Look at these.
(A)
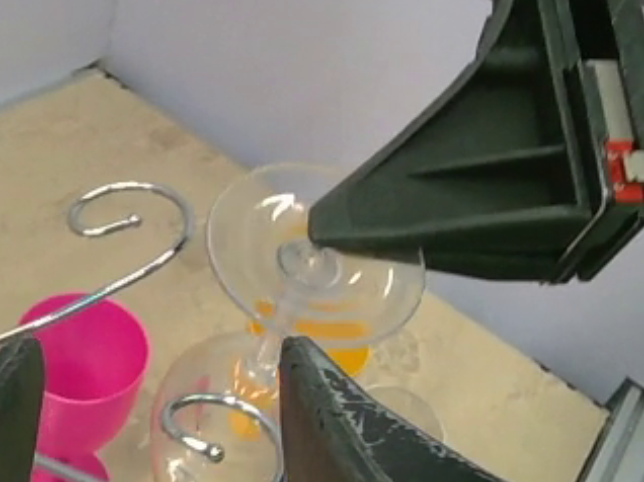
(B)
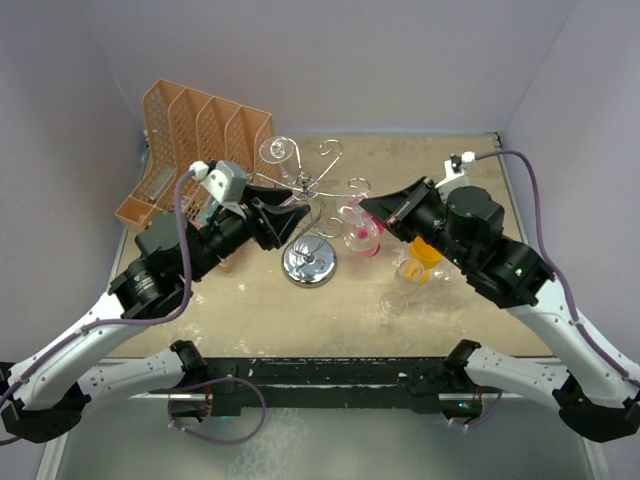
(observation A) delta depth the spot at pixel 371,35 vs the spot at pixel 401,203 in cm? 57.1
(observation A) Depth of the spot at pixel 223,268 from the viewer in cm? 23.0
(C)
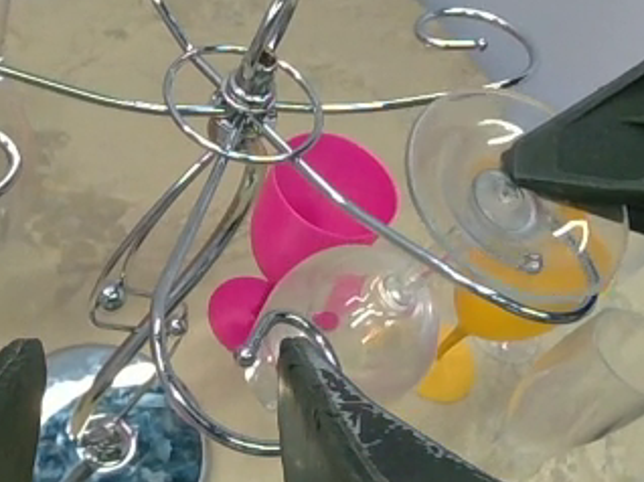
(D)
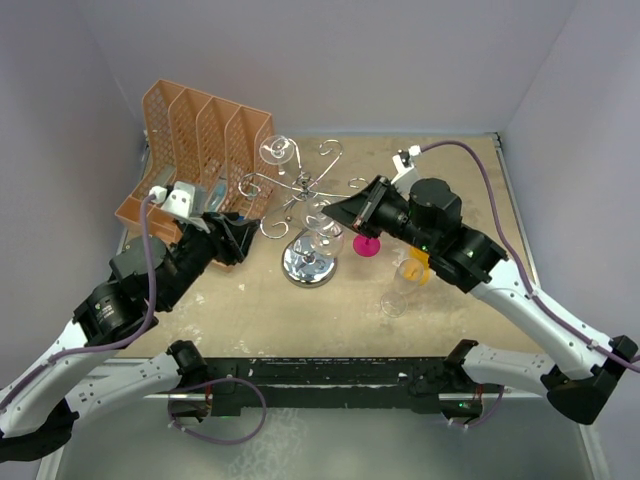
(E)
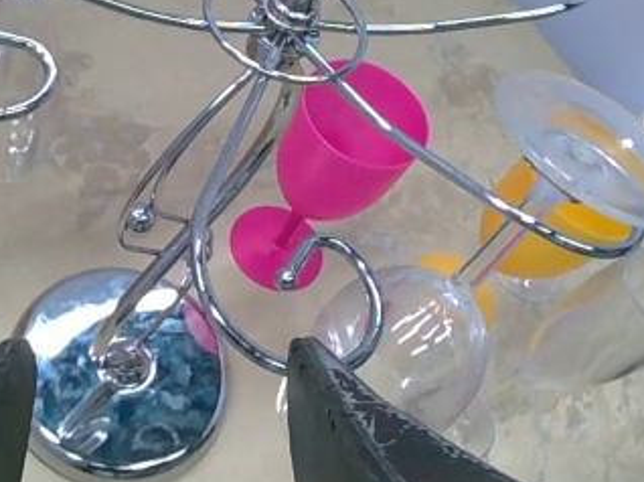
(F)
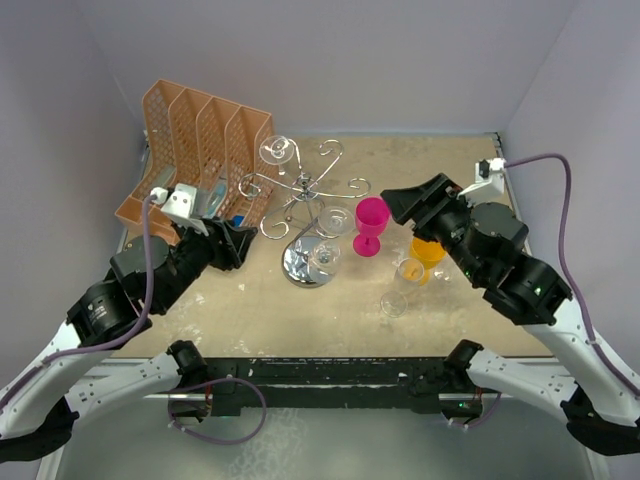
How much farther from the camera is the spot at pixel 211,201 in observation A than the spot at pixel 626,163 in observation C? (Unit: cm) 62.7
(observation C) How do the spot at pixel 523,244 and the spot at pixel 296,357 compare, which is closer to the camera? spot at pixel 296,357
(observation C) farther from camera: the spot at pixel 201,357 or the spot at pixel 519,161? spot at pixel 201,357
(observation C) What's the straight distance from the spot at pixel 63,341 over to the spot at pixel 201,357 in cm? 10.1
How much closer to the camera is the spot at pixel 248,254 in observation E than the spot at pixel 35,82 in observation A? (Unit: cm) 34.3
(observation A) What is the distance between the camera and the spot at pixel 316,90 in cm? 88.3
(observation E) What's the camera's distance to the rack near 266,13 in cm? 25.1
